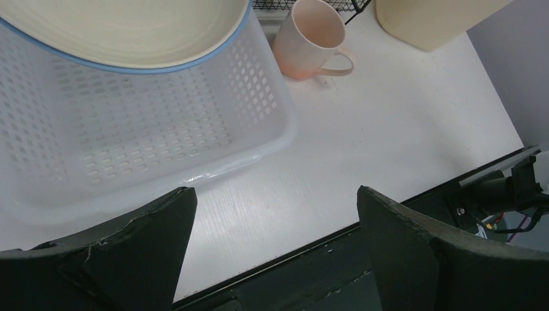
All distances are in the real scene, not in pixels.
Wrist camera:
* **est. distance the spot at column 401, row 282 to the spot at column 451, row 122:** 24 inches
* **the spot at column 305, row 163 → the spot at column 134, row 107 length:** 10 inches
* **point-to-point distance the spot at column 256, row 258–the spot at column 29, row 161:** 10 inches
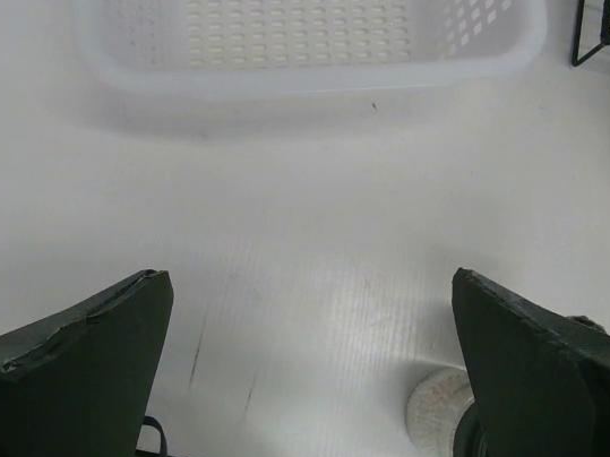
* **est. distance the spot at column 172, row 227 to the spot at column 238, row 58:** 5 inches
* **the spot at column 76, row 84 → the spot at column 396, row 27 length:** 10 inches
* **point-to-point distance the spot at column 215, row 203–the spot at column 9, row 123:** 6 inches
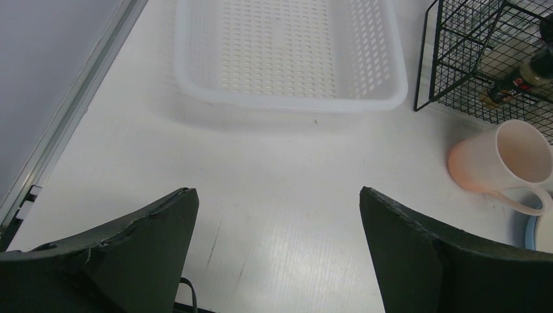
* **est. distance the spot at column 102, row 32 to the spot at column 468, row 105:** 24 inches
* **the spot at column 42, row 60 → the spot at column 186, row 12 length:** 11 inches
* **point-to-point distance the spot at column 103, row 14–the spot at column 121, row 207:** 13 inches
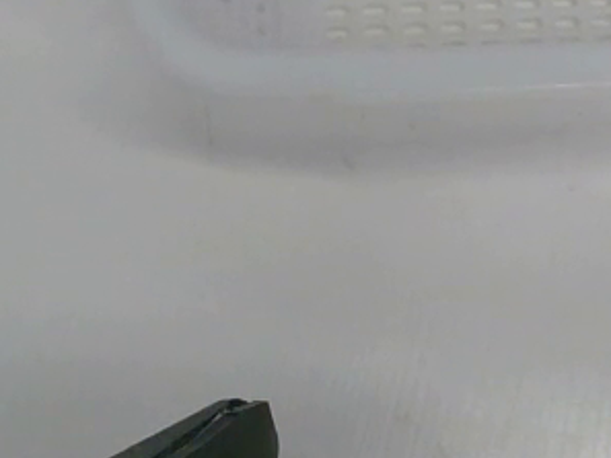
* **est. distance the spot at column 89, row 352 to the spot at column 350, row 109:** 5 inches
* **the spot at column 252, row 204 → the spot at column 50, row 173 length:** 3 inches
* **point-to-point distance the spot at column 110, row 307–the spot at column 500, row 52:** 8 inches
